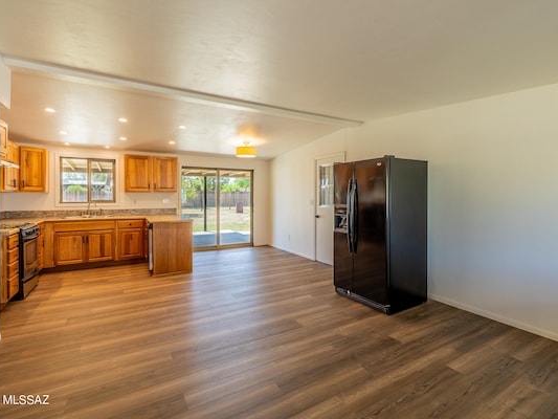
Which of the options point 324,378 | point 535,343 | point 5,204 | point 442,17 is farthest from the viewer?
point 5,204

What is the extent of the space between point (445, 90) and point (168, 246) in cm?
473

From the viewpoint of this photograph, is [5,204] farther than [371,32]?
Yes

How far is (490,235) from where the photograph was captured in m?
3.20

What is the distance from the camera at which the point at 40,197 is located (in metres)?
6.14

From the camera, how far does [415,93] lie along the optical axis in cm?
323

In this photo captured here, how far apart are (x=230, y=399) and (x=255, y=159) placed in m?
6.64

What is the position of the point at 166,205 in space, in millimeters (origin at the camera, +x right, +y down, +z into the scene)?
(-2596, -85, 7211)

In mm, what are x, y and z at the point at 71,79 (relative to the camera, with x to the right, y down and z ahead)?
(-1891, -1197, 2886)

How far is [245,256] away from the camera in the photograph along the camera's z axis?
6854 millimetres

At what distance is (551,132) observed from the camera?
2.70 m

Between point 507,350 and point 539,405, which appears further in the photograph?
point 507,350

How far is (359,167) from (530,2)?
223 centimetres

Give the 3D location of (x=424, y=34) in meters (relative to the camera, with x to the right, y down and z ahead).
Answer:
(1.02, -1.22, 2.02)

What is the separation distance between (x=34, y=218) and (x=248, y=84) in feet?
17.7

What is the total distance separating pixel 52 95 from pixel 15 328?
2457 mm

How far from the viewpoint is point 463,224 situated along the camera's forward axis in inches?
136

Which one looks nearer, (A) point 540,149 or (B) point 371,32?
(B) point 371,32

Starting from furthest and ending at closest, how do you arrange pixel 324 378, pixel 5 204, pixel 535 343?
pixel 5 204, pixel 535 343, pixel 324 378

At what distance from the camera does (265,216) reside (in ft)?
27.4

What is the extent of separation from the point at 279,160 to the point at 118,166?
3609mm

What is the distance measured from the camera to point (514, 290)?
301 cm

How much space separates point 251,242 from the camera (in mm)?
8223
